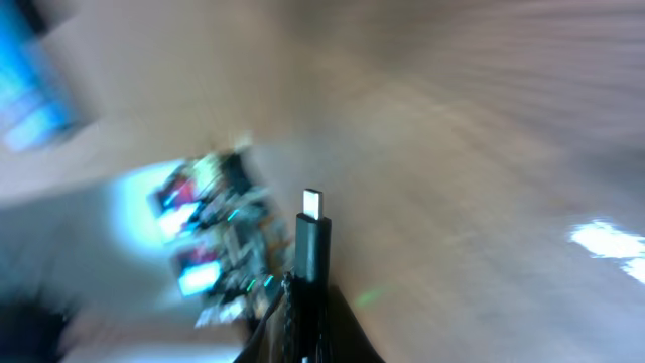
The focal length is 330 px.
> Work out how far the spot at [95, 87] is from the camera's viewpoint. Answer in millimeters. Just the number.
669
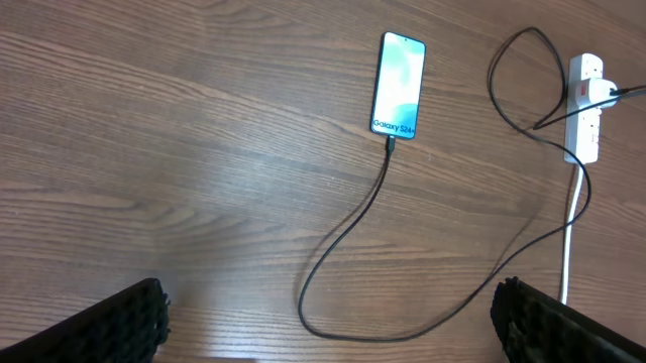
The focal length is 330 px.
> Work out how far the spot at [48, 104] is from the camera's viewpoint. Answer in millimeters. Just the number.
368
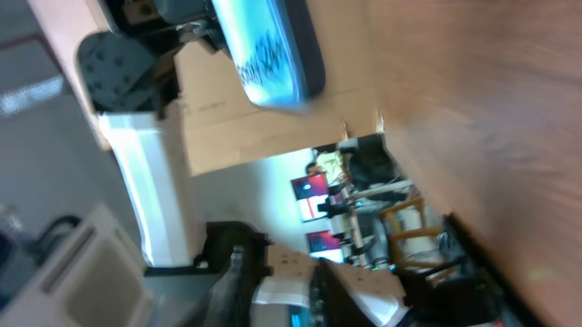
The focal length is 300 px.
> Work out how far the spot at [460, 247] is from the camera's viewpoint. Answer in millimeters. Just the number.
462
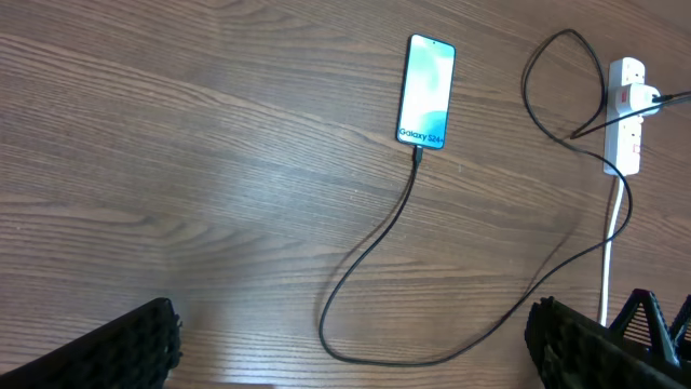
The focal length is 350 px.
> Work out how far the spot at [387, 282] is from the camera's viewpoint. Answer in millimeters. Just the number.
491
